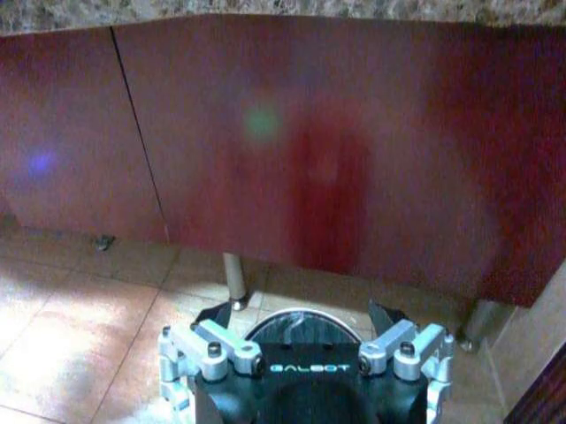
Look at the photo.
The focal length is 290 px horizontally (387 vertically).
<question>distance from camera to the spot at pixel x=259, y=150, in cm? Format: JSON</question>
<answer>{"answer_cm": 50.7}</answer>
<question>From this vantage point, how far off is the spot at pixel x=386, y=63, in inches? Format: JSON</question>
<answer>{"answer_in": 15.8}</answer>
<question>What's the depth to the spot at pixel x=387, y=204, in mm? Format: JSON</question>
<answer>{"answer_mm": 500}</answer>
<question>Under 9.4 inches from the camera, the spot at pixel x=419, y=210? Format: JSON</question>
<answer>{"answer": false}</answer>
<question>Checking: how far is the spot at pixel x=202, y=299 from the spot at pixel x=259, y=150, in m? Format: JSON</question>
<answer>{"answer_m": 0.455}</answer>
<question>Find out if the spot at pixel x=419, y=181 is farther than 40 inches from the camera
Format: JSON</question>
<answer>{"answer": false}</answer>
